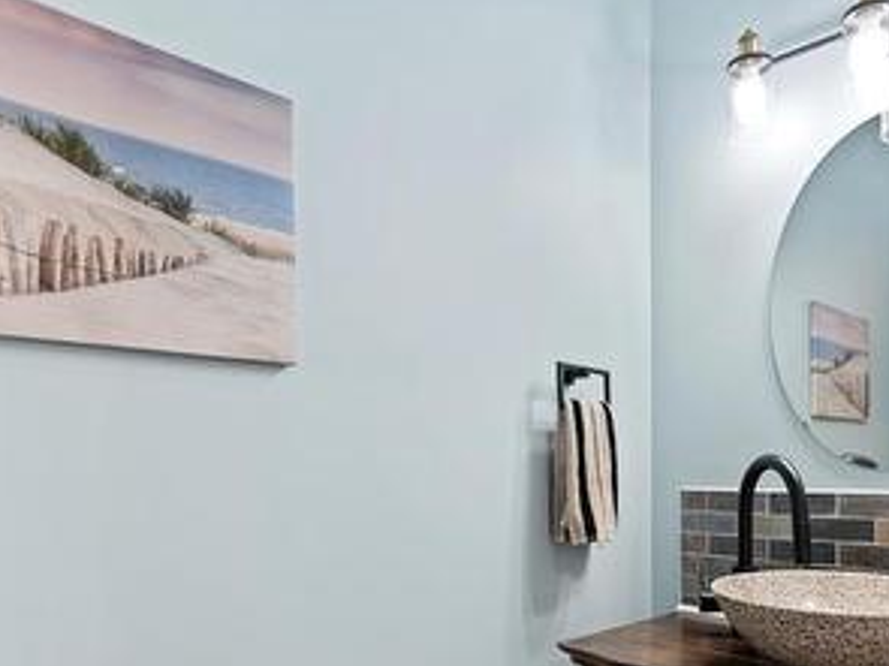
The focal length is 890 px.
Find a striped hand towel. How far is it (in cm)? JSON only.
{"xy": [586, 474], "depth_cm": 172.1}
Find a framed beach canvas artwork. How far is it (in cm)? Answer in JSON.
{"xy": [76, 200], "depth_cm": 113.6}
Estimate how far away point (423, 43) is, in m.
1.540
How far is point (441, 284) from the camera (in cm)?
157.5
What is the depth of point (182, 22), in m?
1.235
